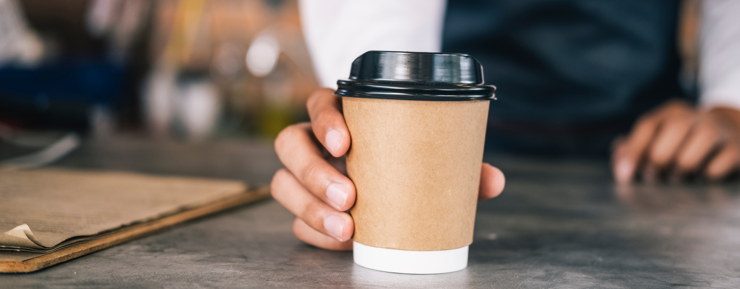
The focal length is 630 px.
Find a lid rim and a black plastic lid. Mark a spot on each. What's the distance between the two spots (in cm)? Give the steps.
Lid rim: at (414, 92), depth: about 33.3 cm
Black plastic lid: at (416, 77), depth: about 33.3 cm
Offset across the image: about 0.7 cm
Depth offset = 33.3 - 33.3 = 0.0 cm
Straight-line distance = sqrt(offset across the image^2 + depth offset^2) = sqrt(0.7^2 + 0.0^2) = 0.7 cm
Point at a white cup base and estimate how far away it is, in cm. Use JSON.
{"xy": [411, 259], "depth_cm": 36.4}
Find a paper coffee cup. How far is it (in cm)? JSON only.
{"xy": [414, 157], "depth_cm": 34.8}
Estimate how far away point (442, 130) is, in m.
0.34
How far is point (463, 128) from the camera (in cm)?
35.3
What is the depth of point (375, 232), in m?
0.36
